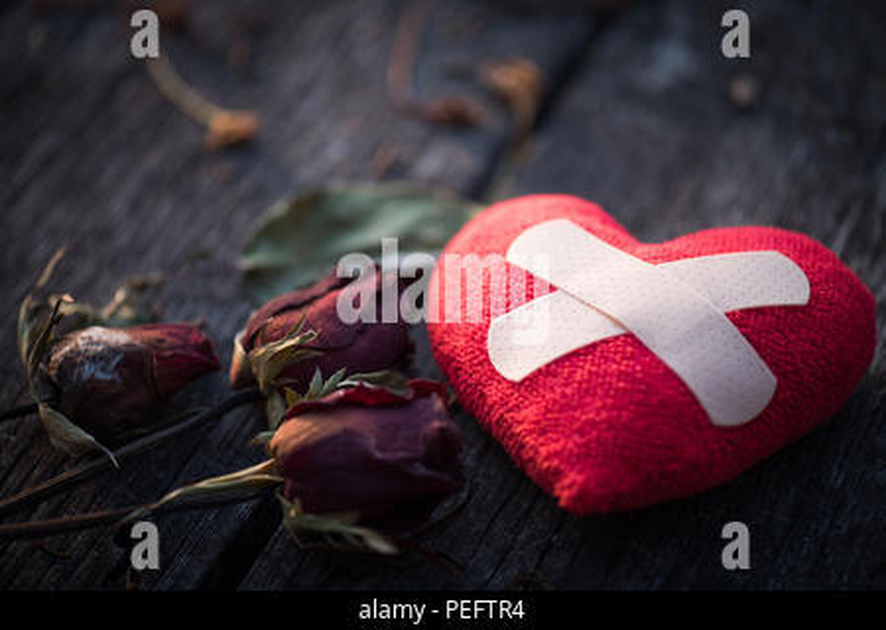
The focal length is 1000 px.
the fabric heart camera distance: 21 cm
the dried green leaf at (343, 231) z distance from camera: 30 cm
the dried rose at (351, 467) observed depth: 20 cm
depth at point (365, 158): 33 cm
point (317, 172) distance from lens: 33 cm
3D dist point (317, 172) to the fabric heart at (625, 384): 15 cm
